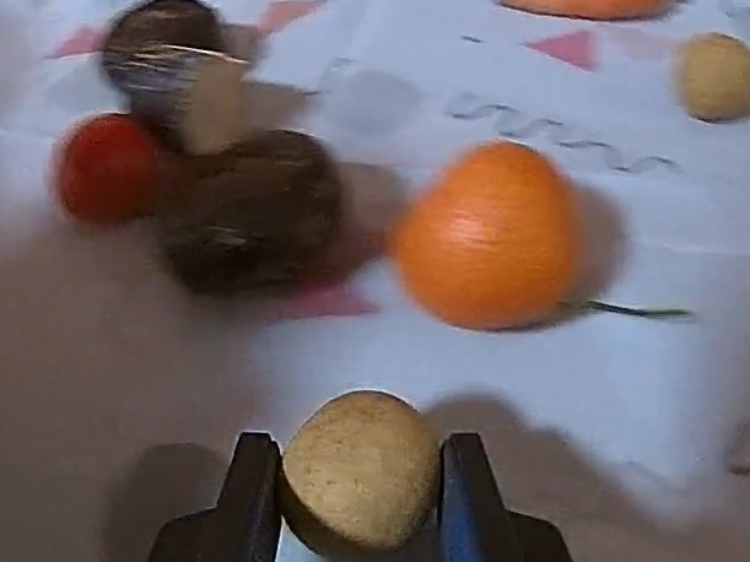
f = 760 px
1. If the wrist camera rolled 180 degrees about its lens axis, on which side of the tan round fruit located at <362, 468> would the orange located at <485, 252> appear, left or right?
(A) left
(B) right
(A)
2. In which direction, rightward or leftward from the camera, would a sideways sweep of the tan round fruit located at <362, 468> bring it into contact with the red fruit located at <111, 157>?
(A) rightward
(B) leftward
(B)
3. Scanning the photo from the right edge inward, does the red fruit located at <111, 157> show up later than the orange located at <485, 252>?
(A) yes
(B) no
(A)
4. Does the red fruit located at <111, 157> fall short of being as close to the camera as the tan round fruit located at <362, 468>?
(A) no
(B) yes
(B)
